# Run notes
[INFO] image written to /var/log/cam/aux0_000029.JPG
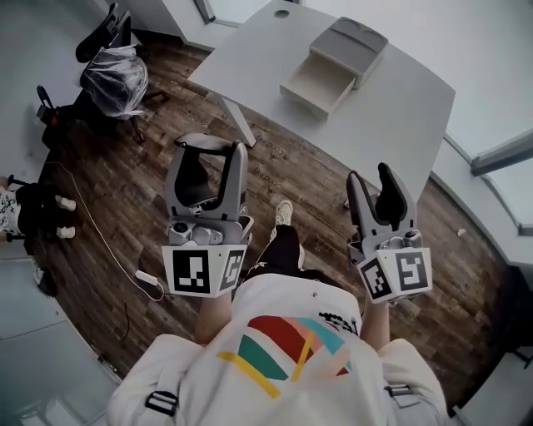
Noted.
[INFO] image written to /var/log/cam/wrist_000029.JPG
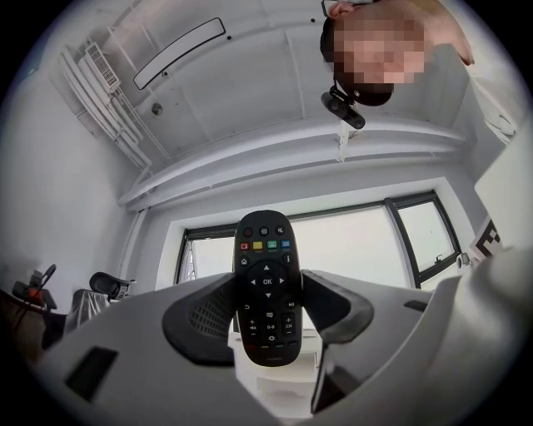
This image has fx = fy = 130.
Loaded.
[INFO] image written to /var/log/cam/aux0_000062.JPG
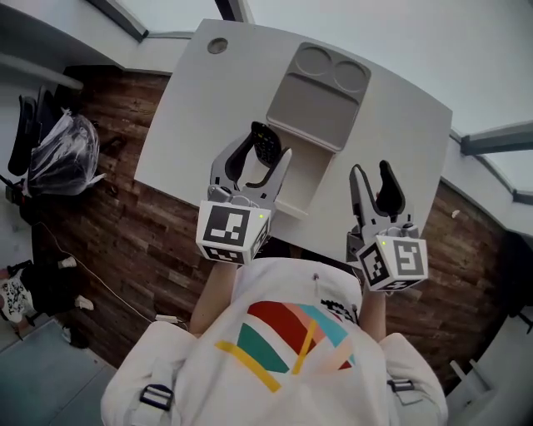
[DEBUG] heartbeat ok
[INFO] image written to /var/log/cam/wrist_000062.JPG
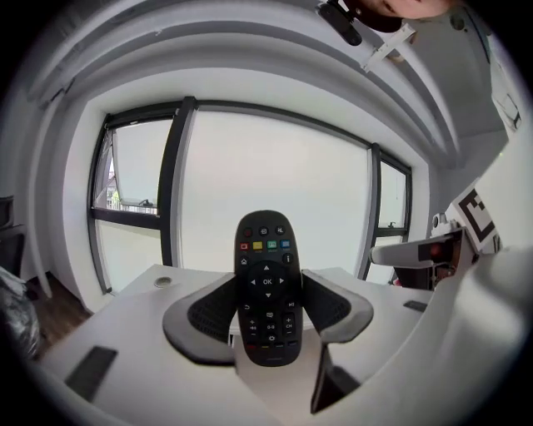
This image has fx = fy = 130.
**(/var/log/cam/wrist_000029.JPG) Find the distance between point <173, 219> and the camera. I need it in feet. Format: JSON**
{"answer_ft": 4.6}

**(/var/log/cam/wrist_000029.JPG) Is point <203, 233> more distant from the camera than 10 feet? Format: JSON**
{"answer": false}

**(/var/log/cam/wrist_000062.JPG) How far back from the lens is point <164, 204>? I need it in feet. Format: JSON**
{"answer_ft": 2.1}

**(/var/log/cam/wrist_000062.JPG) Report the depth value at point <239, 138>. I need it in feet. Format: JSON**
{"answer_ft": 2.6}

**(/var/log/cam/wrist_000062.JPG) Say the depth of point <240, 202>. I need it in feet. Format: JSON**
{"answer_ft": 2.7}

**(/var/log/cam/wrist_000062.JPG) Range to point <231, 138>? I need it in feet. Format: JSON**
{"answer_ft": 2.6}

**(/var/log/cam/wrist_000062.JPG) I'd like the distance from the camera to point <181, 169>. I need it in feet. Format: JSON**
{"answer_ft": 2.3}

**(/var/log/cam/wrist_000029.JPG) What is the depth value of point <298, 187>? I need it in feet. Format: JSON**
{"answer_ft": 3.7}

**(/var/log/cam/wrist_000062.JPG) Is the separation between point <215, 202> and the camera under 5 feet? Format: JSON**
{"answer": true}

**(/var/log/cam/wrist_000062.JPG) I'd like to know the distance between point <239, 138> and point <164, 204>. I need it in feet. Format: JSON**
{"answer_ft": 2.1}

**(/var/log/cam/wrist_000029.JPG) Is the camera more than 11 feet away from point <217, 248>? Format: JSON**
{"answer": false}

